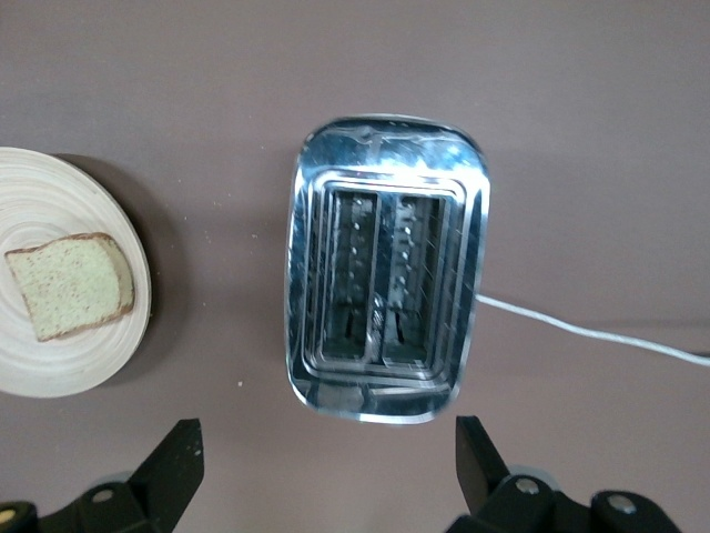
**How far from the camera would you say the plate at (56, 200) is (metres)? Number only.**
0.497

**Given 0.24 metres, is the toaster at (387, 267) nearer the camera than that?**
no

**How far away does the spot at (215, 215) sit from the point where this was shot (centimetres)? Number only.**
51.6

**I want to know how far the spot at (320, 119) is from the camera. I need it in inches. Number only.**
19.2

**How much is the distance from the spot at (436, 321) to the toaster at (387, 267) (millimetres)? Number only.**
64

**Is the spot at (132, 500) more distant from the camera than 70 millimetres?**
yes

